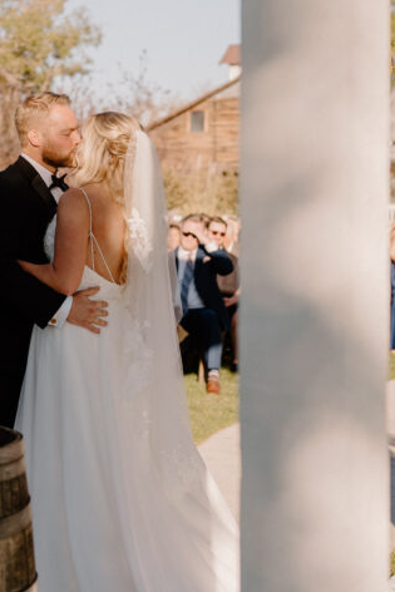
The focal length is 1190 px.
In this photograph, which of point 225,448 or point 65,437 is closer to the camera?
point 65,437

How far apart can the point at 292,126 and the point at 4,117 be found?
46277mm

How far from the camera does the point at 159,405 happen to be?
486 cm

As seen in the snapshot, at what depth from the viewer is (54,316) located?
4.74 metres

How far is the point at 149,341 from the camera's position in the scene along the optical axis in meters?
4.88

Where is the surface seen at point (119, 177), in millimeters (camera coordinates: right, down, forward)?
(-322, -491, 4927)

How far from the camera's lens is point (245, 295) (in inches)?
81.3

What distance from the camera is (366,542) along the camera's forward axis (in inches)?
81.6

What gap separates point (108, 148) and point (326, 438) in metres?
3.03

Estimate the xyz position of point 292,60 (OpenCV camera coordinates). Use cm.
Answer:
(16, -39, 199)

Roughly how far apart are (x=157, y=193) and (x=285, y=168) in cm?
289

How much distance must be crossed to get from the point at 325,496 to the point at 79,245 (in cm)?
282

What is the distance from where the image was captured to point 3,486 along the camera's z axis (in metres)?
2.54

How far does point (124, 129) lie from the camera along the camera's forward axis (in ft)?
16.1

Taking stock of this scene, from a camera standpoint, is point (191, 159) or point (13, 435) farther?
point (191, 159)

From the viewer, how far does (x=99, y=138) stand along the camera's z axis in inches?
192

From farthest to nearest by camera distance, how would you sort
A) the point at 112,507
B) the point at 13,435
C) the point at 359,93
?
the point at 112,507, the point at 13,435, the point at 359,93

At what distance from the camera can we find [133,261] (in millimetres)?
4905

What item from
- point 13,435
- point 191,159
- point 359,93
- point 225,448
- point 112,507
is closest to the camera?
point 359,93

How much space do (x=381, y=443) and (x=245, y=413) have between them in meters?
0.24

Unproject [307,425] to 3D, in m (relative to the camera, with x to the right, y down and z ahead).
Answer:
(0.18, 0.22, 2.04)

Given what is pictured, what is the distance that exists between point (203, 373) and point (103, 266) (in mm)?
8025
